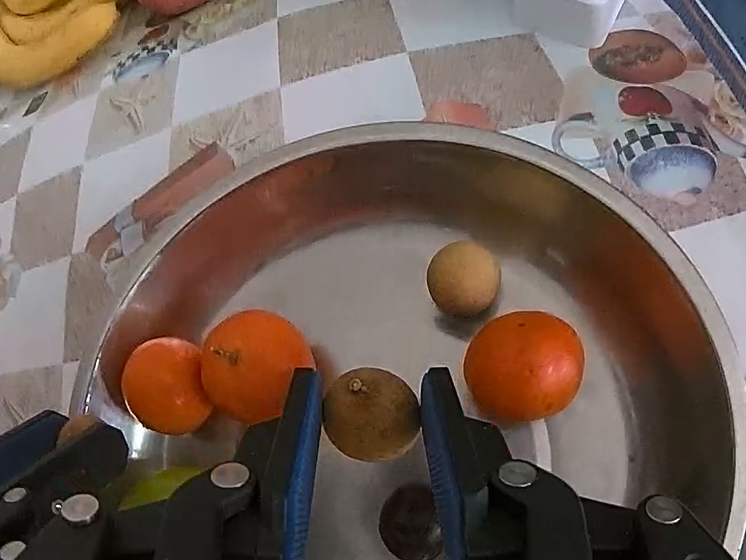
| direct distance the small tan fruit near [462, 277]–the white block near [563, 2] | 5.7 inches. |
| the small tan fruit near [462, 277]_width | 1.0 inches. |
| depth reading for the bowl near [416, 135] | 6.7 inches. |
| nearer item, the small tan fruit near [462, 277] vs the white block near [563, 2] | The small tan fruit. |
